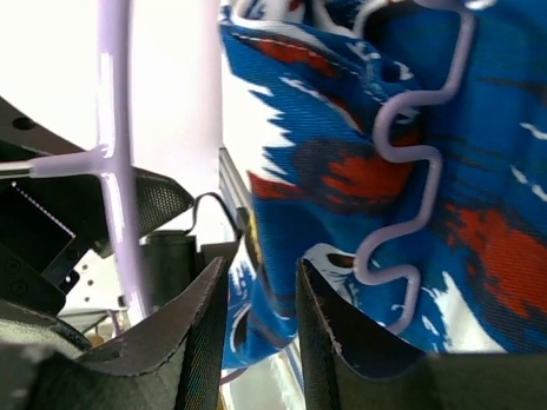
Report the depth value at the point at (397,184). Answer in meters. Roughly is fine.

About 0.16 m.

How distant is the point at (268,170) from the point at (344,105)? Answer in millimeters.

About 40 mm.

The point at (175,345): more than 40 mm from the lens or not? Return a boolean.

True

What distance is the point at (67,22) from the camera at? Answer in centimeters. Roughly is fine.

About 67 cm.

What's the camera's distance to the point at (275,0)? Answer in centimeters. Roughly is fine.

About 17 cm.

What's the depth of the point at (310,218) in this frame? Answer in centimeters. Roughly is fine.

About 17 cm.

